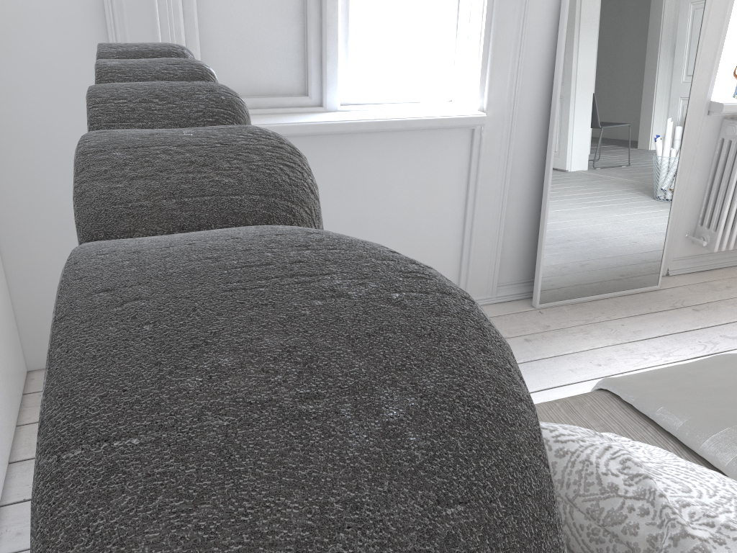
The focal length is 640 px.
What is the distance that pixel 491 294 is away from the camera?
2749mm

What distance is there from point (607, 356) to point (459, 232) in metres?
0.73

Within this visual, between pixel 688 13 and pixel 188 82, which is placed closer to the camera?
pixel 188 82

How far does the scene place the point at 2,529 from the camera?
1563 mm

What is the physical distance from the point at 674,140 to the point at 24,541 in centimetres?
269

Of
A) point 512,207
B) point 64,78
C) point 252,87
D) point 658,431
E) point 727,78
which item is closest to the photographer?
point 658,431

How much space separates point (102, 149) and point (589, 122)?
8.20ft

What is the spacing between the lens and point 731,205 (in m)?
2.91

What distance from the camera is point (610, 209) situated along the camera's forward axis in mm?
2687

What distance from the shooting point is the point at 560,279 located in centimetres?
272

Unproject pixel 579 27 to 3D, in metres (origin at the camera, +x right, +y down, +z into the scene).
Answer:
(0.78, -0.91, 2.36)

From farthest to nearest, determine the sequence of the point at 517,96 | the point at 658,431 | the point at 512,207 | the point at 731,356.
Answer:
the point at 512,207 > the point at 517,96 > the point at 731,356 > the point at 658,431

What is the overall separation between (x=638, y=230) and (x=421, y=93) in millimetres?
1151

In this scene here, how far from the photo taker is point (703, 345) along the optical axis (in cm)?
246

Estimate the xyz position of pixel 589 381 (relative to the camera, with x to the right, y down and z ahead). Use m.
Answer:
(0.77, 0.37, 2.22)

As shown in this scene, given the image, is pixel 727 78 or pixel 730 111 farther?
pixel 727 78

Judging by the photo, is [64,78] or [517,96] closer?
[64,78]

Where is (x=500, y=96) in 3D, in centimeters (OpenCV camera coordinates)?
(49, -66, 239)

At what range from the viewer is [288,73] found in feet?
7.40

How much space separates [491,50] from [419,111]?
1.10 feet

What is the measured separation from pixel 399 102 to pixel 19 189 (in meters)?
1.32

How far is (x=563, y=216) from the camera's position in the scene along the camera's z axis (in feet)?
8.57

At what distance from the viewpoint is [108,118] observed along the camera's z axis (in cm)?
38
